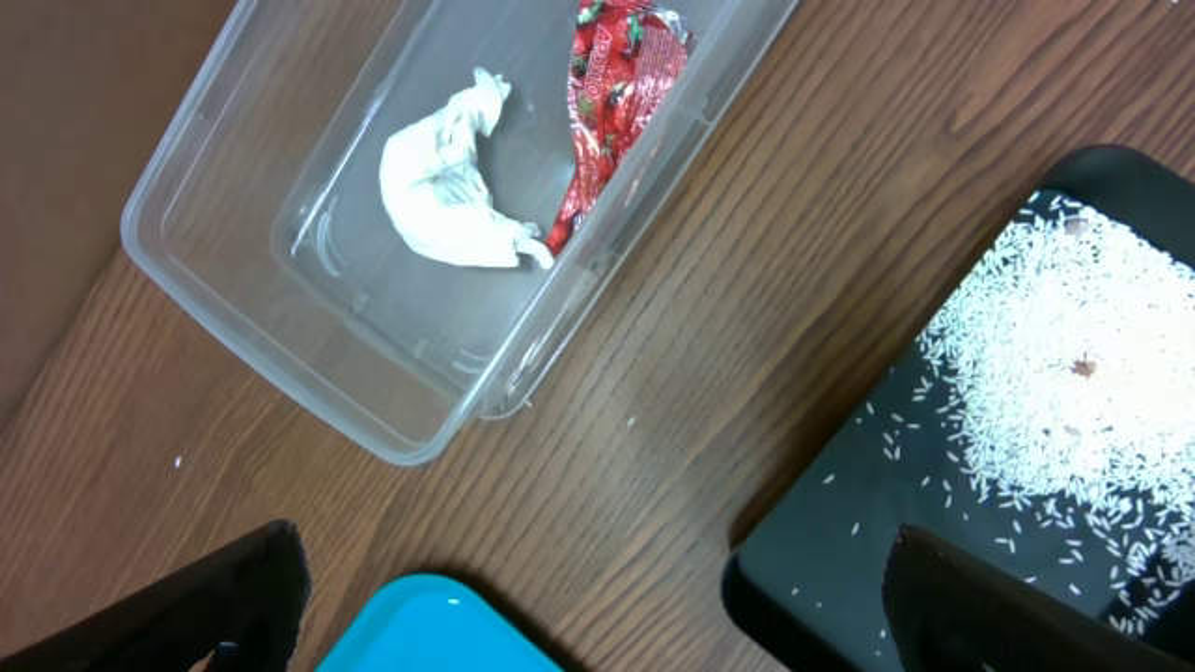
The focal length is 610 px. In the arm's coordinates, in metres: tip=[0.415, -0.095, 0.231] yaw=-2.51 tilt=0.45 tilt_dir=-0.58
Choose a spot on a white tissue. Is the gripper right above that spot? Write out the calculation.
White tissue: at (454, 230)
Where the gripper would land: (666, 395)
Error right in the image ≈ -0.106 m
Error up in the image ≈ 0.085 m
Image right, in the arm's axes = (cos(yaw), sin(yaw)) = (cos(-2.51), sin(-2.51)) = (-0.807, -0.590)
Image up, in the arm's axes = (-sin(yaw), cos(yaw)) = (0.590, -0.807)
Move = error right × image right + error up × image up = -0.106 × (-0.807, -0.590) + 0.085 × (0.590, -0.807) = (0.136, -0.006) m
Goal = tip + move = (0.415, -0.095) + (0.136, -0.006) = (0.551, -0.101) m
Distance to move = √(0.136² + (-0.006)²) = 0.136 m
Lined up (within 0.02 m)? 0.136 ≥ 0.02, so no
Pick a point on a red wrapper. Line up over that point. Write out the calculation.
Red wrapper: at (632, 34)
Where the gripper would land: (666, 395)
Error right in the image ≈ -0.016 m
Error up in the image ≈ 0.176 m
Image right, in the arm's axes = (cos(yaw), sin(yaw)) = (cos(-2.51), sin(-2.51)) = (-0.807, -0.590)
Image up, in the arm's axes = (-sin(yaw), cos(yaw)) = (0.590, -0.807)
Move = error right × image right + error up × image up = -0.016 × (-0.807, -0.590) + 0.176 × (0.590, -0.807) = (0.117, -0.133) m
Goal = tip + move = (0.415, -0.095) + (0.117, -0.133) = (0.532, -0.228) m
Distance to move = √(0.117² + (-0.133)²) = 0.177 m
Lined up already (within 0.02 m)? 0.177 ≥ 0.02, so no
